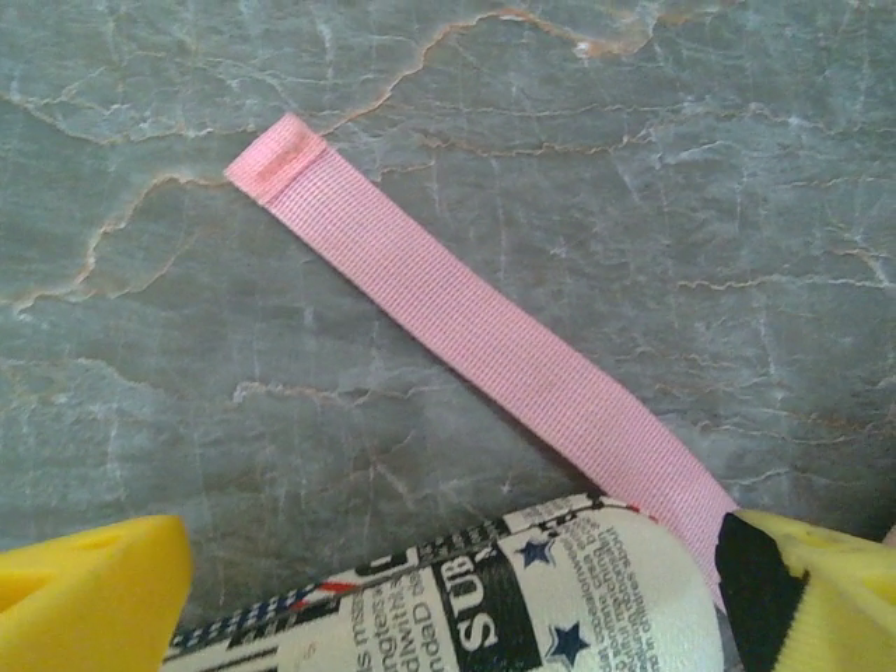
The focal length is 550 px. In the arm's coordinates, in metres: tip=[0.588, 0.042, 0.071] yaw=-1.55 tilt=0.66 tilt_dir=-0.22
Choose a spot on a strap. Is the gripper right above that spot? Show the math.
Strap: pixel (310, 188)
Where the gripper would land: (416, 507)
Offset right in the image ≈ -0.028 m
Offset up in the image ≈ 0.085 m
Image right, in the arm's axes = (cos(yaw), sin(yaw)) = (cos(-1.55), sin(-1.55)) = (0.021, -1.000)
Image up, in the arm's axes = (-sin(yaw), cos(yaw)) = (1.000, 0.021)
Move = offset right · image right + offset up · image up = -0.028 · (0.021, -1.000) + 0.085 · (1.000, 0.021) = (0.084, 0.030) m
New position = tip + move = (0.588, 0.042) + (0.084, 0.030) = (0.672, 0.072) m
Distance to move = √(0.084² + 0.030²) = 0.089 m
Lined up (within 0.02 m)? 0.089 ≥ 0.02, so no
